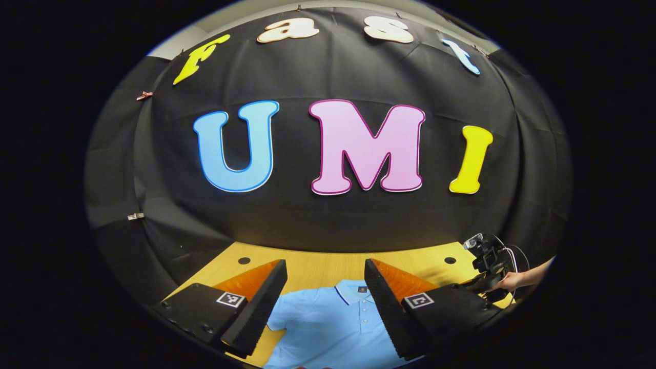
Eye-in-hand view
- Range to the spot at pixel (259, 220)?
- The spot at pixel (259, 220) sits about 22 in away.
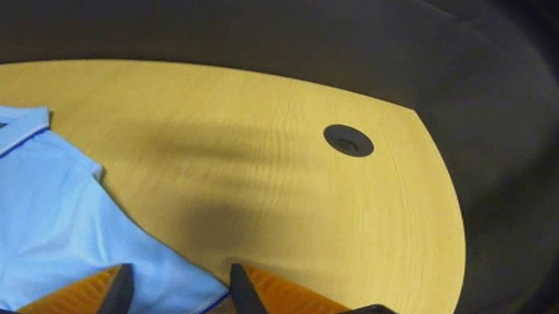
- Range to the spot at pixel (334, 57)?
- The spot at pixel (334, 57) sits about 14 in away.
